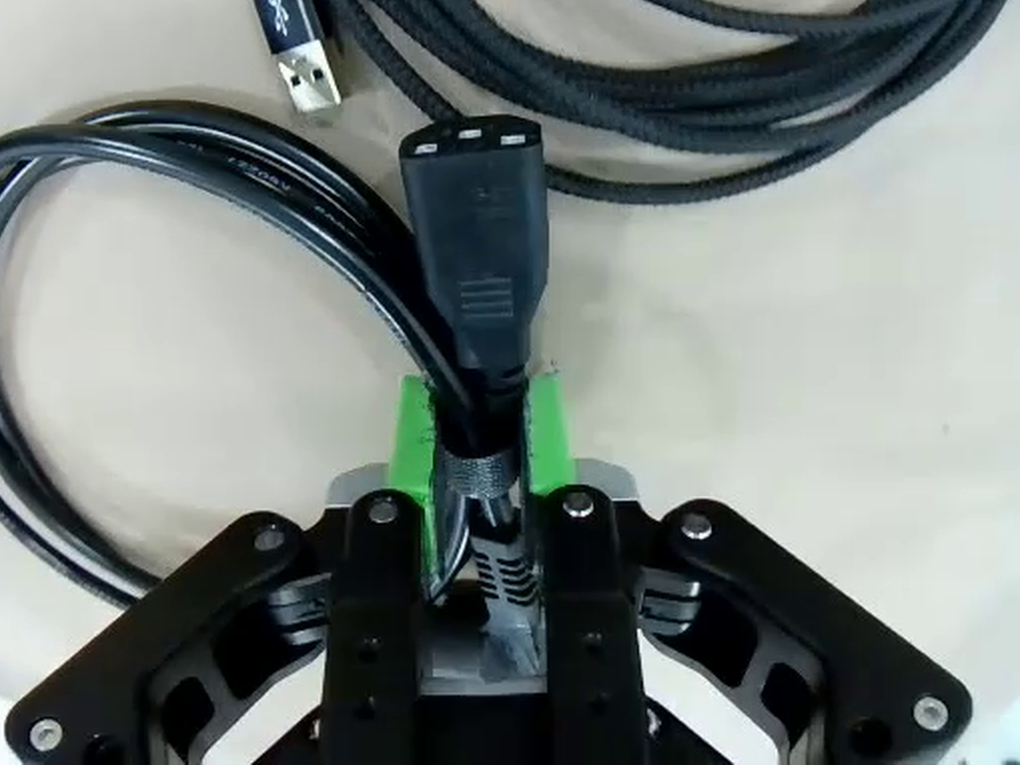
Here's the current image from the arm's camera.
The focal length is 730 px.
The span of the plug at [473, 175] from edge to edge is 2 centimetres.
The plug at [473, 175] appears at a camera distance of 12 centimetres.
